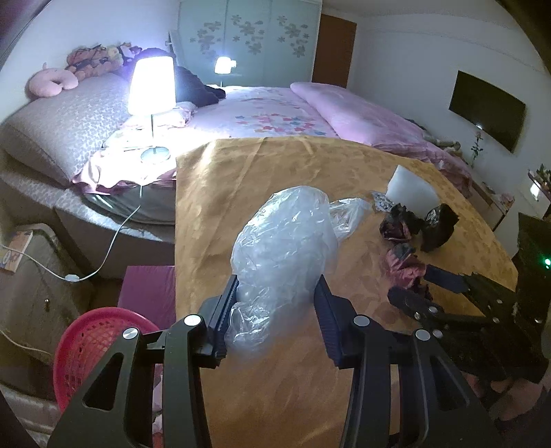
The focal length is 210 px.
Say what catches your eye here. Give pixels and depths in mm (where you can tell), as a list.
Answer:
- crumpled clear plastic bag (285, 248)
- gold tablecloth (240, 179): 283 mm
- lit lamp (151, 86): 448 mm
- pink mesh basket (92, 348)
- bed (269, 114): 1031 mm
- cable (72, 278)

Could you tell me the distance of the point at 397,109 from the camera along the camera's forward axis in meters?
2.346

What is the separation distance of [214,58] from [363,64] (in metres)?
2.634

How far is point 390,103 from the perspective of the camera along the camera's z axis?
2482 mm

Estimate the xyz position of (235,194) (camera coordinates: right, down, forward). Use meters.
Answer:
(-0.049, -0.043, 0.259)

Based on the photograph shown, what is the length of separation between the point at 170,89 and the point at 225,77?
2977 millimetres

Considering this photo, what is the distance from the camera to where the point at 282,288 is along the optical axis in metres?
0.097

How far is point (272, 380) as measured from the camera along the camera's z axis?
122 millimetres

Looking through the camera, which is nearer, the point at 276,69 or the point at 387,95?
the point at 387,95

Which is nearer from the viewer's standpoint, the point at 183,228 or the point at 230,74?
the point at 183,228

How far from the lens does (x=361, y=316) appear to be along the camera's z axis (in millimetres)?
77

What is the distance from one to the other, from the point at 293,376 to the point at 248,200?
195 millimetres

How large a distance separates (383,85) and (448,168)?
2839 mm

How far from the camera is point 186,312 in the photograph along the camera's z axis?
154 mm

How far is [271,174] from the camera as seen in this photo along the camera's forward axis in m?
0.300

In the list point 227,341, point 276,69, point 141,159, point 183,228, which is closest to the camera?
point 227,341

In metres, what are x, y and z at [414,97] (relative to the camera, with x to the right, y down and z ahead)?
(1.848, -1.757, 1.967)

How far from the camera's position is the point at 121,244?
58.3 centimetres
